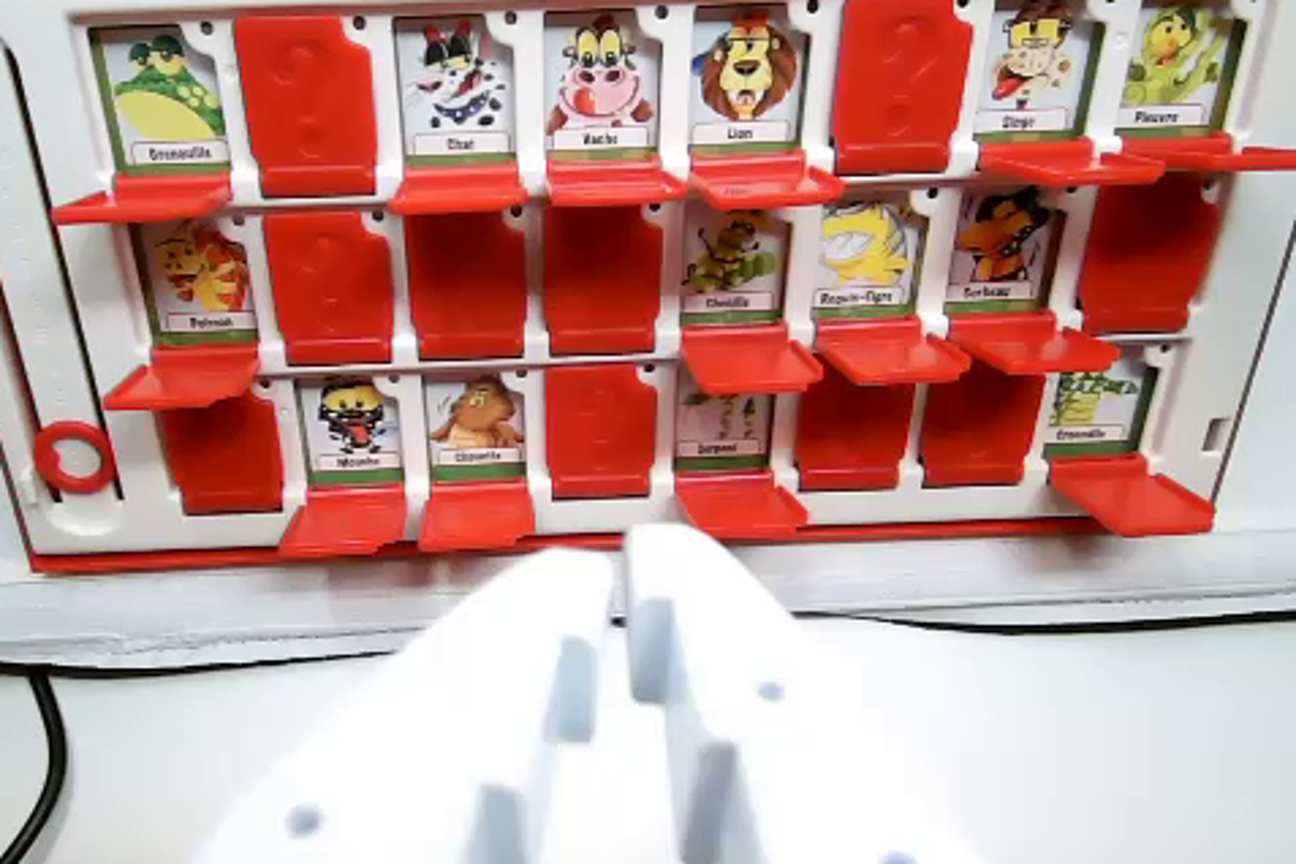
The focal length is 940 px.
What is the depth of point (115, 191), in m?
0.208
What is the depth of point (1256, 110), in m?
0.207
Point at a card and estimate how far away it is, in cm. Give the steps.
Pixel: (161, 85)
Opposite edges: (103, 109), (218, 92)
Size in the image = √((218 − 103)² + (109 − 92)²) = 116 px
True size ≈ 2.6 cm
Distance from the camera = focal length × true size ÷ size in the image = 940 × 2.6 ÷ 116 = 21.1 cm
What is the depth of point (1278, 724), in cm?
25.1
